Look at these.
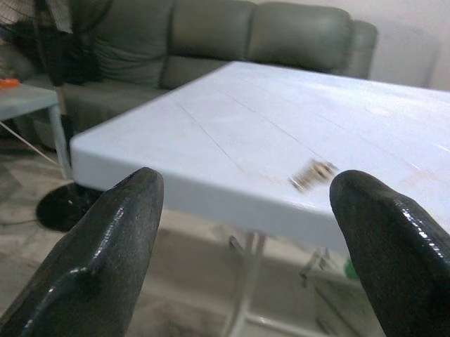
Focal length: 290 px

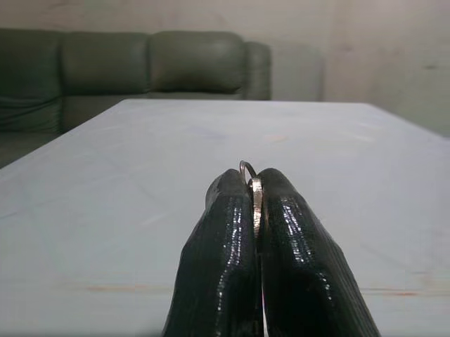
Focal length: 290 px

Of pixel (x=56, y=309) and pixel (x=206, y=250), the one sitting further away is pixel (x=56, y=309).
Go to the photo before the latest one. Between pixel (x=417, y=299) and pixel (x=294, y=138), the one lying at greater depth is pixel (x=294, y=138).
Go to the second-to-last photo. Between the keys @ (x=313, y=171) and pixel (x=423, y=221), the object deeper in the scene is the keys @ (x=313, y=171).
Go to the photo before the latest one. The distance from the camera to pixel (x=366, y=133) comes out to 16.3 inches.
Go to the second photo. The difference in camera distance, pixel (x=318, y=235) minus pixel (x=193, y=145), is -16.4 inches.
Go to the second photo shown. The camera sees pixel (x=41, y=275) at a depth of 8.3 inches.
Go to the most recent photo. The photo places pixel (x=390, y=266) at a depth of 8.9 inches.
